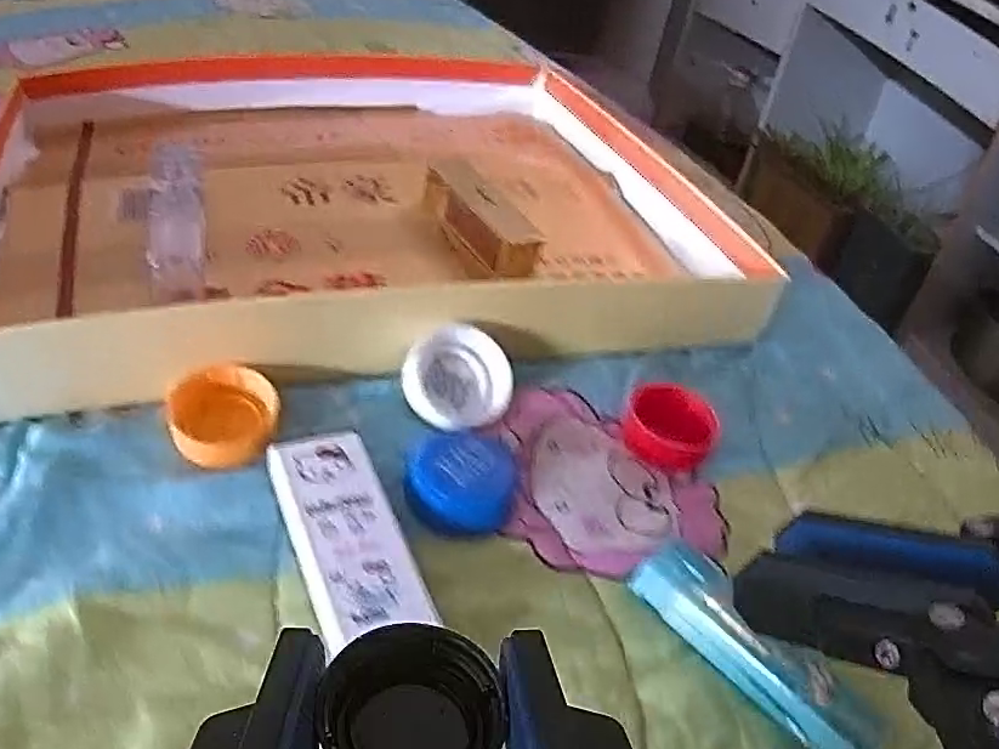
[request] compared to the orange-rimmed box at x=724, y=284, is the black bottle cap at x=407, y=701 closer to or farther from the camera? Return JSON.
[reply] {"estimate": "closer"}
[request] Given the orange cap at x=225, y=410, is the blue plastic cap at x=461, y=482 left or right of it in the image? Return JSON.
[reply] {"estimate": "right"}
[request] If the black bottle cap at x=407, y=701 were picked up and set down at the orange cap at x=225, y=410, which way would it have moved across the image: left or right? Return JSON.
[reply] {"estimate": "left"}
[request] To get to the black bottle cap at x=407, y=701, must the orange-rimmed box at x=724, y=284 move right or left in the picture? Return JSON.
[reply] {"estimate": "left"}
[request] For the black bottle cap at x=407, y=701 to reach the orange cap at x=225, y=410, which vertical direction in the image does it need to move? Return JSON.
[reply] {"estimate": "up"}
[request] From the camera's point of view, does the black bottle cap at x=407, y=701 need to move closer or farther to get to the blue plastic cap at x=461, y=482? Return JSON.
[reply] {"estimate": "farther"}
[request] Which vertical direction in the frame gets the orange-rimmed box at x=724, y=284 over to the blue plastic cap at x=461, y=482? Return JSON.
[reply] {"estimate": "down"}
